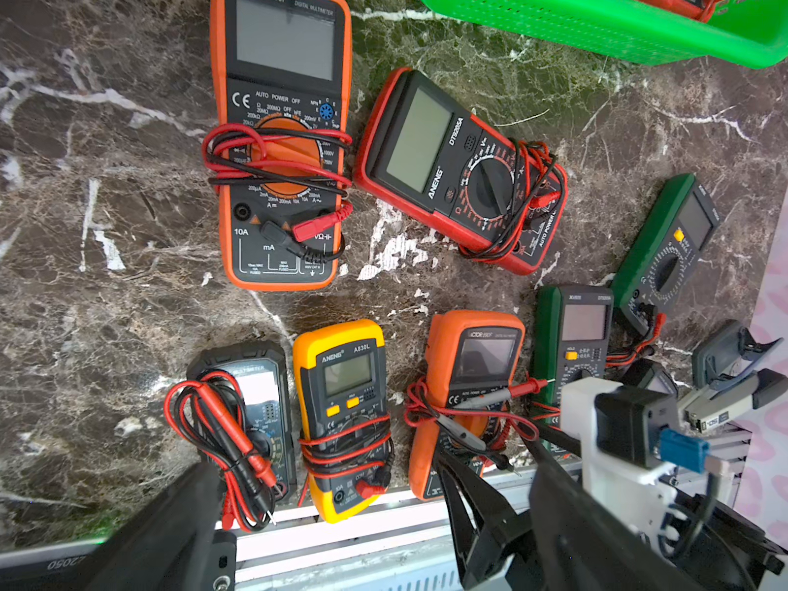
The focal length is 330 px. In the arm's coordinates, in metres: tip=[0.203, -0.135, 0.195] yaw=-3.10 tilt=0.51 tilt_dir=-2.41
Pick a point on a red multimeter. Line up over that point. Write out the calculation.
Red multimeter: pixel (435, 163)
Where the gripper would land: (284, 328)
Offset right in the image: about 0.110 m
Offset up in the image: about 0.118 m
Image right, in the arm's axes = (cos(yaw), sin(yaw)) = (cos(-3.10), sin(-3.10)) = (-0.999, -0.042)
Image up, in the arm's axes = (-sin(yaw), cos(yaw)) = (0.042, -0.999)
Move = offset right * image right + offset up * image up = 0.110 * (-0.999, -0.042) + 0.118 * (0.042, -0.999) = (-0.105, -0.123) m
Goal = tip + move = (0.203, -0.135) + (-0.105, -0.123) = (0.098, -0.258) m
Length of the move = sqrt((-0.105)^2 + (-0.123)^2) = 0.162 m
Lined up to begin with (within 0.02 m)? 0.162 >= 0.02, so no
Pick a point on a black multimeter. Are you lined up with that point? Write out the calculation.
Black multimeter: pixel (254, 362)
Where the gripper would land: (284, 328)
Offset right in the image: about -0.025 m
Offset up in the image: about -0.013 m
Image right, in the arm's axes = (cos(yaw), sin(yaw)) = (cos(-3.10), sin(-3.10)) = (-0.999, -0.042)
Image up, in the arm's axes = (-sin(yaw), cos(yaw)) = (0.042, -0.999)
Move = offset right * image right + offset up * image up = -0.025 * (-0.999, -0.042) + (-0.013) * (0.042, -0.999) = (0.024, 0.014) m
Goal = tip + move = (0.203, -0.135) + (0.024, 0.014) = (0.227, -0.121) m
Length of the move = sqrt(0.024^2 + 0.014^2) = 0.028 m
Lined up (within 0.02 m)? 0.028 >= 0.02, so no
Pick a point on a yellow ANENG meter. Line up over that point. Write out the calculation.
Yellow ANENG meter: pixel (346, 444)
Where the gripper would land: (284, 328)
Offset right in the image: about 0.036 m
Offset up in the image: about -0.077 m
Image right, in the arm's axes = (cos(yaw), sin(yaw)) = (cos(-3.10), sin(-3.10)) = (-0.999, -0.042)
Image up, in the arm's axes = (-sin(yaw), cos(yaw)) = (0.042, -0.999)
Move = offset right * image right + offset up * image up = 0.036 * (-0.999, -0.042) + (-0.077) * (0.042, -0.999) = (-0.039, 0.075) m
Goal = tip + move = (0.203, -0.135) + (-0.039, 0.075) = (0.164, -0.060) m
Length of the move = sqrt((-0.039)^2 + 0.075^2) = 0.085 m
Lined up to begin with (within 0.02 m)? 0.085 >= 0.02, so no
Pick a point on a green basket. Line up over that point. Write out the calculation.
Green basket: pixel (747, 40)
Where the gripper would land: (284, 328)
Offset right in the image: about 0.333 m
Offset up in the image: about 0.203 m
Image right, in the arm's axes = (cos(yaw), sin(yaw)) = (cos(-3.10), sin(-3.10)) = (-0.999, -0.042)
Image up, in the arm's axes = (-sin(yaw), cos(yaw)) = (0.042, -0.999)
Move = offset right * image right + offset up * image up = 0.333 * (-0.999, -0.042) + 0.203 * (0.042, -0.999) = (-0.324, -0.217) m
Goal = tip + move = (0.203, -0.135) + (-0.324, -0.217) = (-0.121, -0.352) m
Length of the move = sqrt((-0.324)^2 + (-0.217)^2) = 0.390 m
Lined up to begin with (within 0.02 m)? 0.390 >= 0.02, so no
